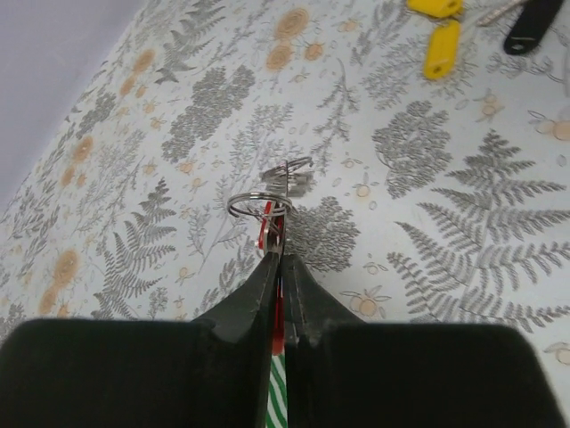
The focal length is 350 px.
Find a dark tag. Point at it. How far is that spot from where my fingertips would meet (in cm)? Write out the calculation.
Where the fingertips would meet: pixel (278, 262), depth ≈ 14.9 cm
Dark tag: pixel (534, 27), depth ≈ 22.4 cm
Ahead = object depth - fingertip depth = 22.4 - 14.9 = 7.5 cm
Right of the fingertips ≈ 16.5 cm
Down from the fingertips ≈ -14.3 cm
Distance = √(ahead² + right² + down²) = √(7.5² + 16.5² + (-14.3)²) = 23.1 cm
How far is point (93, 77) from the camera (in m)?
0.54
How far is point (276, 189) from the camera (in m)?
0.28
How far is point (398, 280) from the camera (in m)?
0.21
